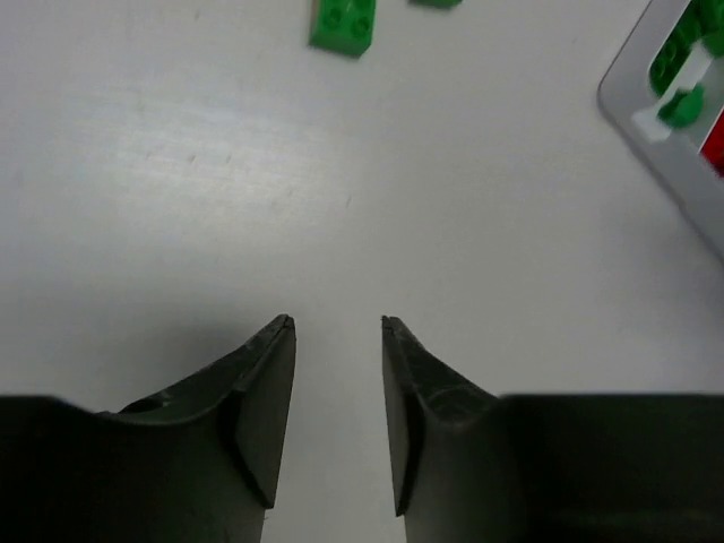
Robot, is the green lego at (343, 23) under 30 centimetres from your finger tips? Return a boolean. true
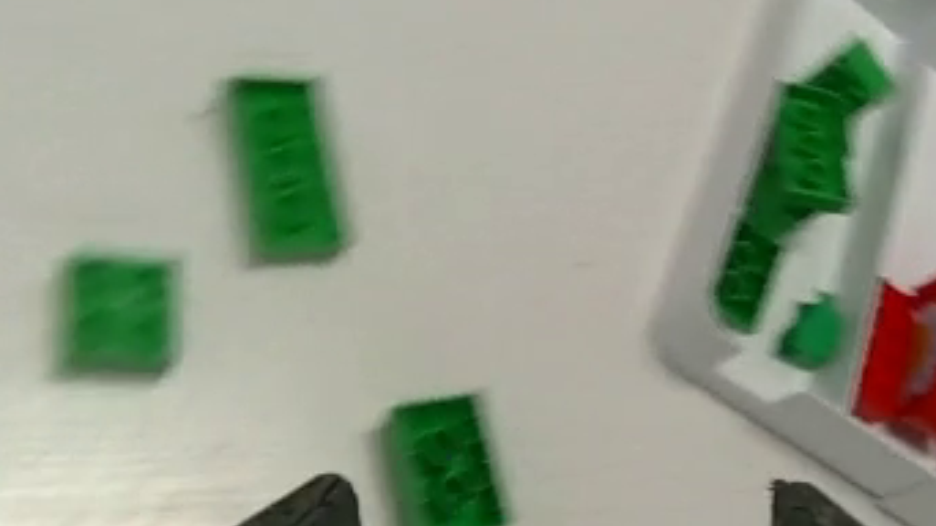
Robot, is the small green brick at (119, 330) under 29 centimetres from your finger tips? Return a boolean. true
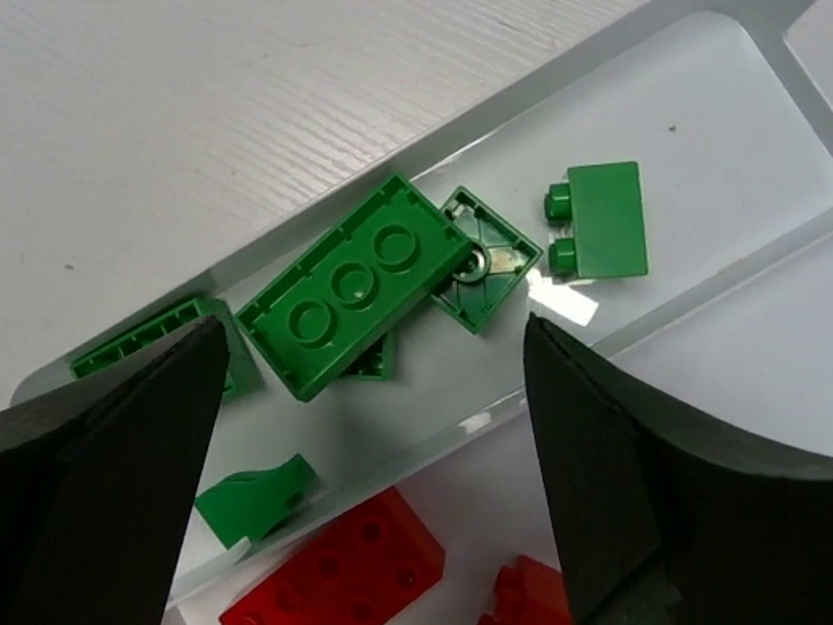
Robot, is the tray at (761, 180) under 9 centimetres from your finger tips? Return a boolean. false
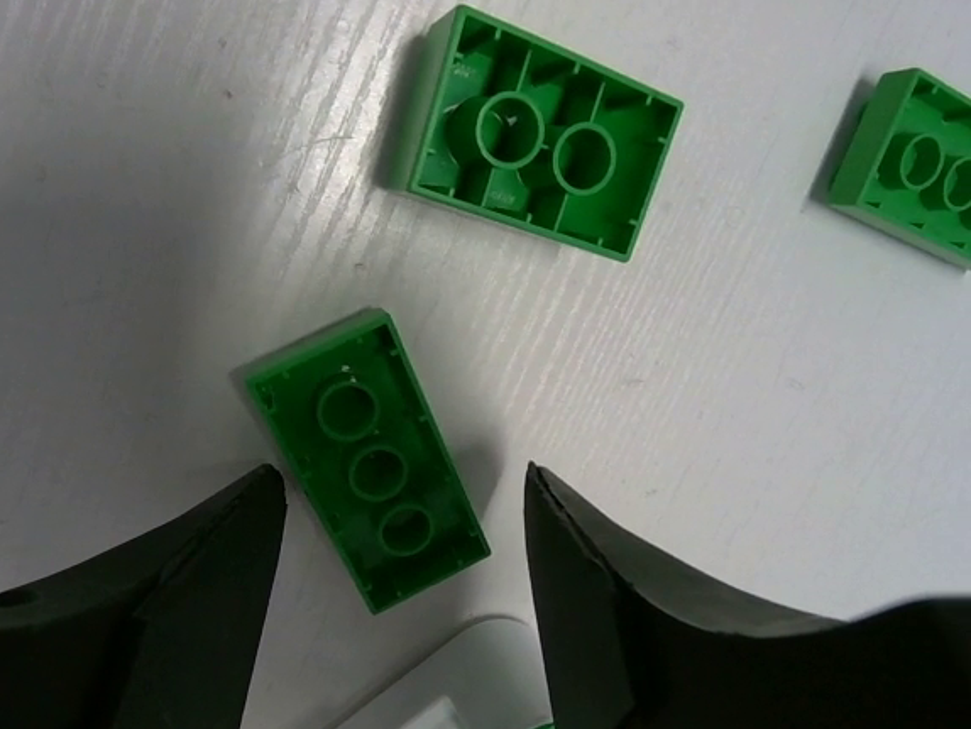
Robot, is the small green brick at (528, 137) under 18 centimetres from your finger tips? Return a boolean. true
